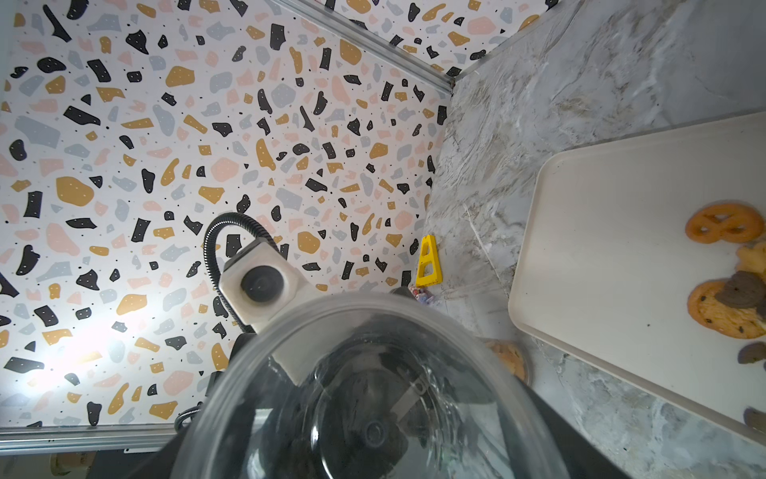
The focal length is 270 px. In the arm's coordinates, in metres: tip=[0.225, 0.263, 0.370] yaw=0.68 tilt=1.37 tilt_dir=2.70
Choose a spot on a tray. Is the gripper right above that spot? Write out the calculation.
Tray: at (601, 248)
Going straight down, the gripper lands: right of the image
Error right in the image ~ -0.041 m
Error up in the image ~ 0.183 m
Image right, in the arm's axes = (cos(yaw), sin(yaw)) = (cos(0.68), sin(0.68)) = (0.778, 0.629)
Image up, in the arm's axes = (-sin(yaw), cos(yaw)) = (-0.629, 0.778)
Move = error right * image right + error up * image up = -0.041 * (0.778, 0.629) + 0.183 * (-0.629, 0.778) = (-0.147, 0.117) m
New position = tip + move = (0.225, 0.263) + (-0.147, 0.117) = (0.078, 0.380) m
Distance to move = sqrt((-0.147)**2 + 0.117**2) = 0.188 m
Lined up (within 0.02 m)? 0.188 >= 0.02, so no
